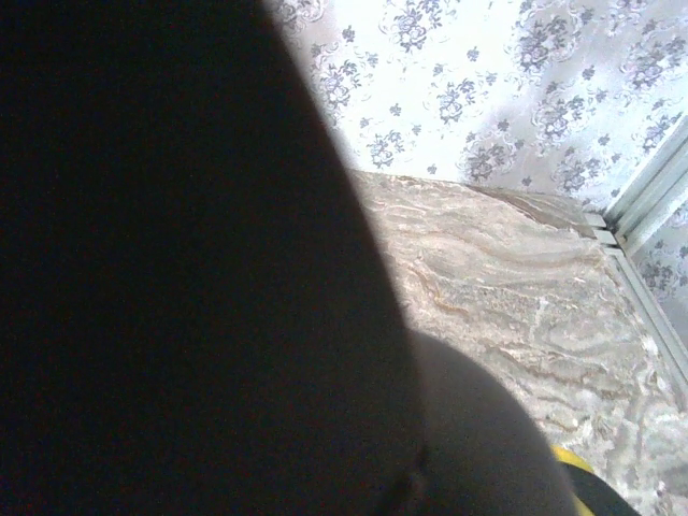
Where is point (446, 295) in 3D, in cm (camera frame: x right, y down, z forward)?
(9.1, 3.3, 37.7)

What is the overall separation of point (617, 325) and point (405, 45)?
322 mm

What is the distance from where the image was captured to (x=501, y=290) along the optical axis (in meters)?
0.390

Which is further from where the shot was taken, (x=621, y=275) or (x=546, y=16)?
(x=621, y=275)

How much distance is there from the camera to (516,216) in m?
0.468

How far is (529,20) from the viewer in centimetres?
36.6

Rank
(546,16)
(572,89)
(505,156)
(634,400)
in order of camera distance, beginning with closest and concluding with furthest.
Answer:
(634,400) → (546,16) → (572,89) → (505,156)

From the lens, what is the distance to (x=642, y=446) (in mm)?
308

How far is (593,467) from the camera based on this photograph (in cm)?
29.2

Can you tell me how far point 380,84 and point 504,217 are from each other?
0.197 metres

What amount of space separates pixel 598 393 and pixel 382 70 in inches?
13.34

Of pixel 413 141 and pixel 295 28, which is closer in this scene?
pixel 295 28

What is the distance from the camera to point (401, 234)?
42.0 cm

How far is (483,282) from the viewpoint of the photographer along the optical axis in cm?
39.4

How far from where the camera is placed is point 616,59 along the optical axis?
1.281ft

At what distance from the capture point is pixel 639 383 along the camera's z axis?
34.4 cm

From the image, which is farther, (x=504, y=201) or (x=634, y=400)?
(x=504, y=201)

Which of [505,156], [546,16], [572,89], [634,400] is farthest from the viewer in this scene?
[505,156]

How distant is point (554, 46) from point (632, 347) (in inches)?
11.08

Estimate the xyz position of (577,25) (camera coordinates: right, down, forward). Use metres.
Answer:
(0.206, -0.207, 0.369)

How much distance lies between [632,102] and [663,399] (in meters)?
0.287

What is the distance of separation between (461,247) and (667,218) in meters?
0.257

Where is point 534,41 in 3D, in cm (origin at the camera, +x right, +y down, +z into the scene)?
(17.2, -19.7, 37.8)
